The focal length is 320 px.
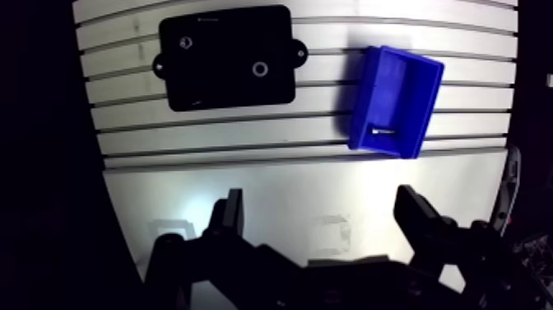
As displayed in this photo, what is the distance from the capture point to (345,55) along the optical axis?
458 mm

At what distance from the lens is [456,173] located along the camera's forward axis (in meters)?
0.517

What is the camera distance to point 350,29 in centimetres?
43.9

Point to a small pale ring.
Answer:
[260, 69]

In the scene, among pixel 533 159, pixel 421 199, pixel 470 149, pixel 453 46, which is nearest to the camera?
pixel 421 199

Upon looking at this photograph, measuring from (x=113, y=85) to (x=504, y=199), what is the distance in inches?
31.56

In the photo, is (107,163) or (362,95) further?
(107,163)

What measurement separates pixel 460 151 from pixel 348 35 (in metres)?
0.301

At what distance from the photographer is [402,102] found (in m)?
0.480

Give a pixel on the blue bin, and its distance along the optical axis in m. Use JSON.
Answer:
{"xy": [406, 82], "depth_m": 0.465}

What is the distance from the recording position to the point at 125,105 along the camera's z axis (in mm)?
504

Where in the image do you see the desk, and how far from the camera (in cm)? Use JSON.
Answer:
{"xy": [246, 132], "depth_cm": 51.6}

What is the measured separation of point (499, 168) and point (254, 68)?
511 millimetres

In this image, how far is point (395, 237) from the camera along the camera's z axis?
22.80 inches

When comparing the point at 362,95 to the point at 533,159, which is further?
the point at 533,159

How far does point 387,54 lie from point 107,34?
0.457 m

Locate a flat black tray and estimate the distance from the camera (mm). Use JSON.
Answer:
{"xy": [223, 86], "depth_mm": 479}

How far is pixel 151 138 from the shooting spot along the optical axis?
1.729 ft

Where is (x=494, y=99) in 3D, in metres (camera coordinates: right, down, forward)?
(0.427, -0.109, 0.464)

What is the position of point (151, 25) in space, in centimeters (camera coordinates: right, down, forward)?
(-18.0, -21.1, 44.7)

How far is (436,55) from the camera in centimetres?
44.7
